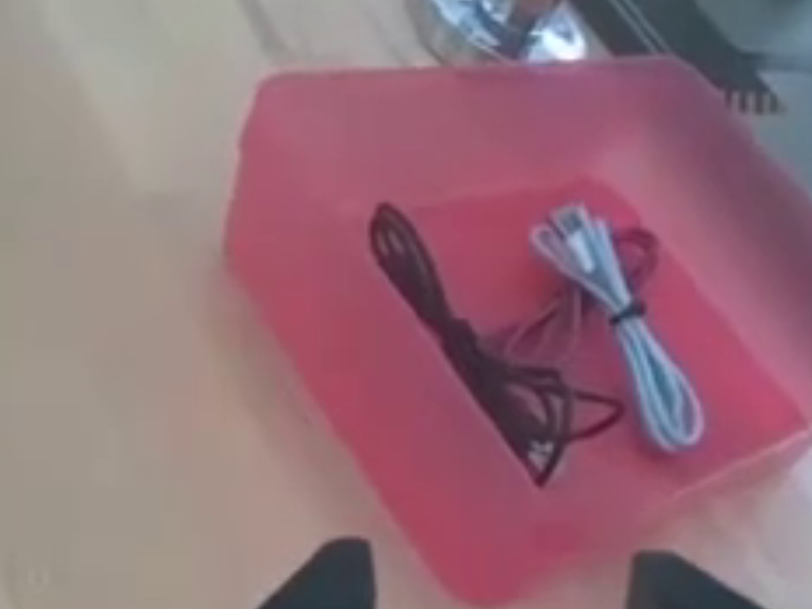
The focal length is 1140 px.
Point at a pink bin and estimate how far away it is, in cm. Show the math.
Pixel: (474, 145)
Edge pixels: (430, 71), (698, 485)
Size in pixels = √((698 − 430)² + (485 − 71)²) = 493 px
Physical size ≈ 19.3 cm
Distance from the camera = focal length × physical size ÷ size in pixels = 1140 × 19.3 ÷ 493 = 44.6 cm
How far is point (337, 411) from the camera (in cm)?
38.3
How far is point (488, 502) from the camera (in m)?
0.335
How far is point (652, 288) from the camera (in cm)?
52.6
